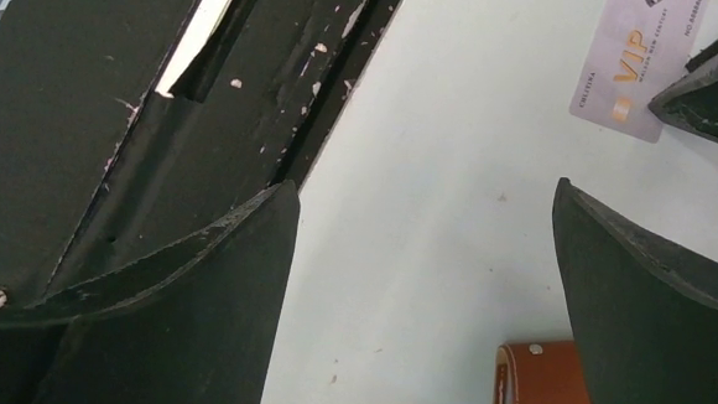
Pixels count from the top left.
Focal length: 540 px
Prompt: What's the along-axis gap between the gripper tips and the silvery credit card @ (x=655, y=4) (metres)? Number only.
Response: 0.136

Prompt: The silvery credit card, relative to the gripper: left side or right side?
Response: right

